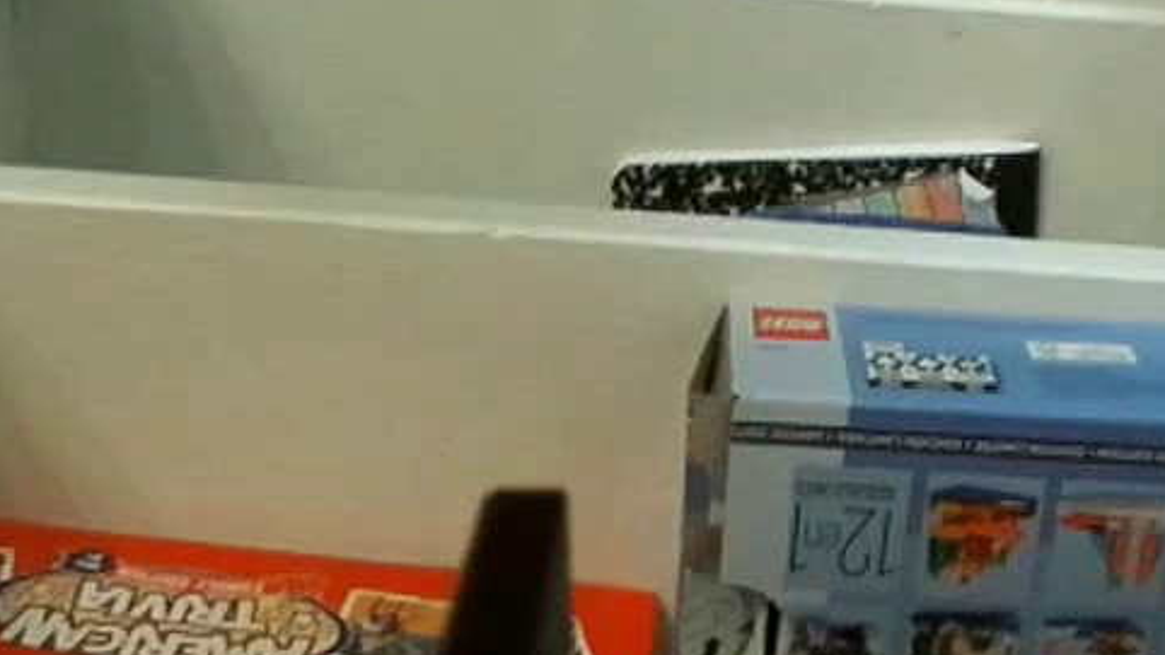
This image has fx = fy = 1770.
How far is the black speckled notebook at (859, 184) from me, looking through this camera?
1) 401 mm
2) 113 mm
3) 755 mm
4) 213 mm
3
